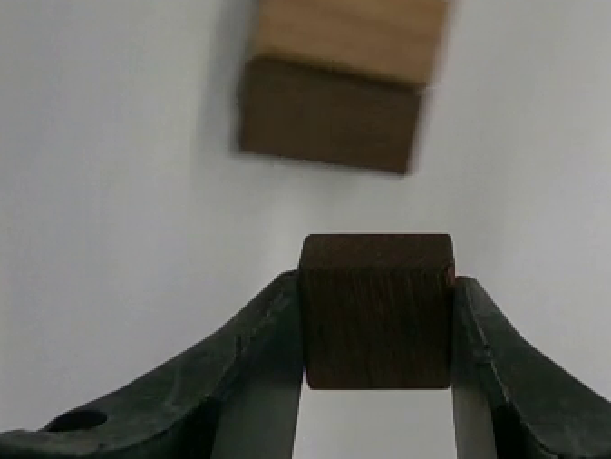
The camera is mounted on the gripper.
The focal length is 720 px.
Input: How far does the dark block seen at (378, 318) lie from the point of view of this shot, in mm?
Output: 145 millimetres
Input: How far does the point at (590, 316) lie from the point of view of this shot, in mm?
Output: 358 millimetres
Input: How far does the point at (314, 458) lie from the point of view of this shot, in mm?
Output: 362 millimetres
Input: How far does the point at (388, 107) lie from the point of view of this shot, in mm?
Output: 227 millimetres
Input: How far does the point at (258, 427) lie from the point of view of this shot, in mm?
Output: 104 millimetres
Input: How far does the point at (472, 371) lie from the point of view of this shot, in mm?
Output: 97 millimetres
